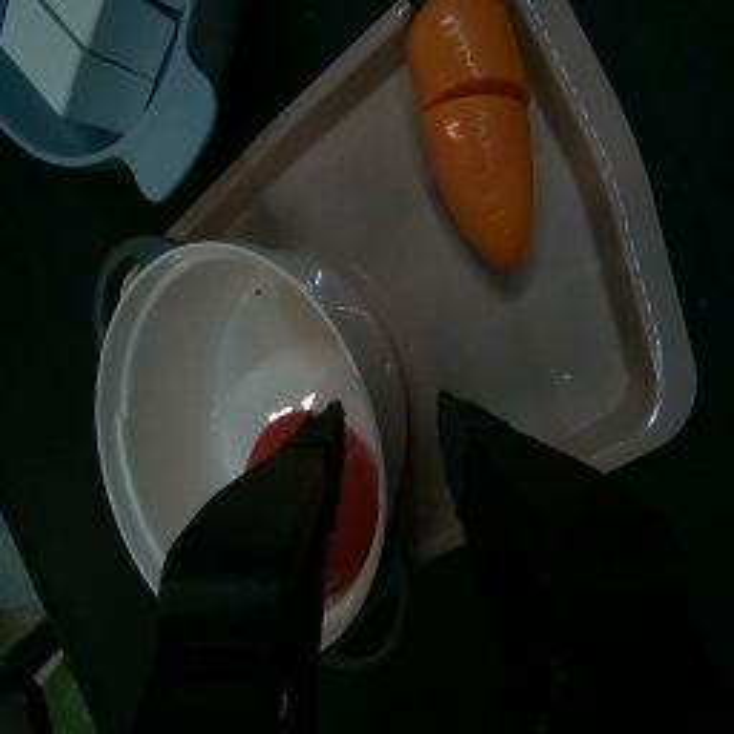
The camera sees point (632, 239) at a depth of 5.9in.
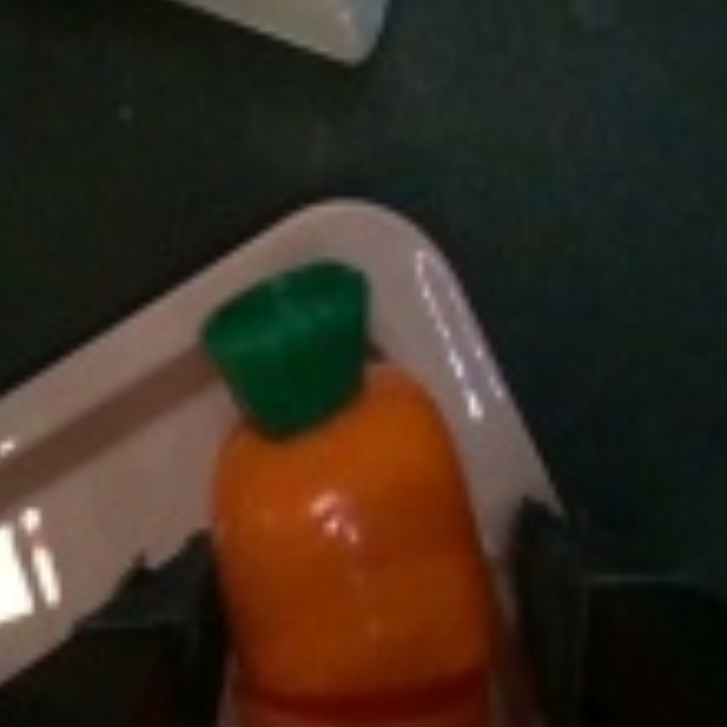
The camera sees point (512, 69) at a depth of 5.7in.
